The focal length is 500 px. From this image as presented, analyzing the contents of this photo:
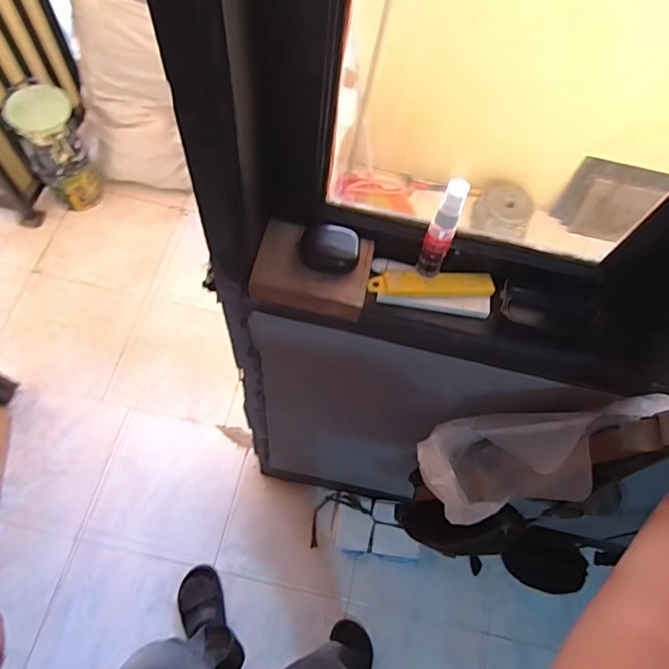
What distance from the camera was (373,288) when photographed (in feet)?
1.62

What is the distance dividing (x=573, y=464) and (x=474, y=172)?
176.1 centimetres

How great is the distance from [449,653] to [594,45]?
197.7 centimetres

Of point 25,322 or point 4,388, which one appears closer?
point 4,388

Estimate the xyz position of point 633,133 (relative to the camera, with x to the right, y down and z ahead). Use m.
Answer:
(1.028, -0.690, 1.707)

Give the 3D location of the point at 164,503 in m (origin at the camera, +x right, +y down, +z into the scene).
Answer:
(-0.515, 0.513, 1.520)

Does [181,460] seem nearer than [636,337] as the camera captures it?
No

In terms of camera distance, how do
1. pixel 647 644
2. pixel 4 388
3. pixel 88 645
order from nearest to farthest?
pixel 647 644, pixel 88 645, pixel 4 388

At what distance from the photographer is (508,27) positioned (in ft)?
5.66

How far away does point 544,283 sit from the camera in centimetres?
49.6

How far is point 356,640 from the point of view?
1.40m

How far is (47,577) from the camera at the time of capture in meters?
1.41

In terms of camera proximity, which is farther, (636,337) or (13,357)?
(13,357)

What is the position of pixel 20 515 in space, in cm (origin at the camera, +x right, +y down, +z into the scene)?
(-91.5, 52.7, 146.9)

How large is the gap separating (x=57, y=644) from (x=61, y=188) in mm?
1470

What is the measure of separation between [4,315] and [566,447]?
1.88 metres

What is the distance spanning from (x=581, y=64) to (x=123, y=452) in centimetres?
199.6

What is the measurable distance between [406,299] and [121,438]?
1.38 m

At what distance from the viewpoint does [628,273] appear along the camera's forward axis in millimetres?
460

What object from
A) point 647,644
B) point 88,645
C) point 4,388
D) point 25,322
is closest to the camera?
point 647,644

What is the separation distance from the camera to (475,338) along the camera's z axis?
507 mm

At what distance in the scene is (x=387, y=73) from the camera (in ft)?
6.09

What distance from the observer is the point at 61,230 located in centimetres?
198.3
